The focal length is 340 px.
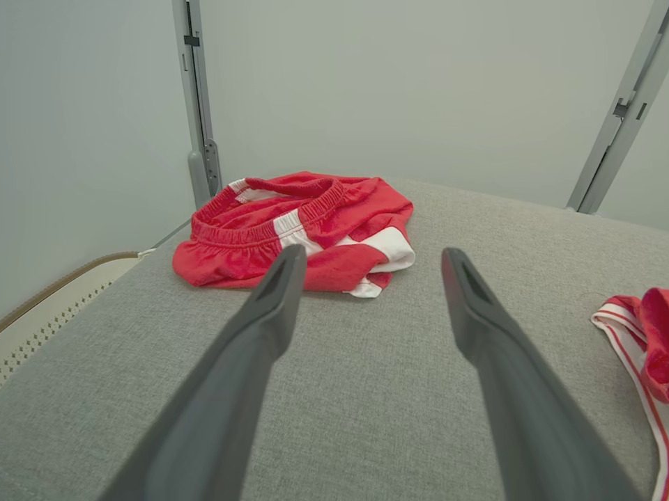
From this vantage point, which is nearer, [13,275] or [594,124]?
[13,275]

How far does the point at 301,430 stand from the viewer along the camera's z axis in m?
0.208

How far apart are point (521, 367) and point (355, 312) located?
208mm

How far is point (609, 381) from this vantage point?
227 millimetres

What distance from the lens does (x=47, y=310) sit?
57.5cm

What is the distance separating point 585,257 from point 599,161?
553 mm

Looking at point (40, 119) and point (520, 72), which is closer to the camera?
point (40, 119)

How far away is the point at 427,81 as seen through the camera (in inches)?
29.25

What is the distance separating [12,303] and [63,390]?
0.427m

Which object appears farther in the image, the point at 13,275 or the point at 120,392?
the point at 13,275

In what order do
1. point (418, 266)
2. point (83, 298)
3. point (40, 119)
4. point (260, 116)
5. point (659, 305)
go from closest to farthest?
point (659, 305), point (418, 266), point (40, 119), point (83, 298), point (260, 116)

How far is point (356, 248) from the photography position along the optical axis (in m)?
0.275

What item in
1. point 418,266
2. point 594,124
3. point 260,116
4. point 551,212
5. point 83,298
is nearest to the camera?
point 418,266

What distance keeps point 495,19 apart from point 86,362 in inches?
33.17

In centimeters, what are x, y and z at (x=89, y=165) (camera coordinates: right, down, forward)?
(-41.9, -14.6, 60.4)

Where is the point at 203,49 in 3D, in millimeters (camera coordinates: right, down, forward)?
(-325, -499, 848)

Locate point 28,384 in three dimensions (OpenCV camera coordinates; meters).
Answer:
(-0.204, 0.090, 0.237)

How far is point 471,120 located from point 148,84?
0.689 metres

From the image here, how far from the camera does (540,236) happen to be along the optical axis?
38.1 centimetres

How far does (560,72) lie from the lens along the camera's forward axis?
2.163ft

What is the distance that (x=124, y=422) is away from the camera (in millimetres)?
213

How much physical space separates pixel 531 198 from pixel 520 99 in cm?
24.4

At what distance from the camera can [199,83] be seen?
0.897 m
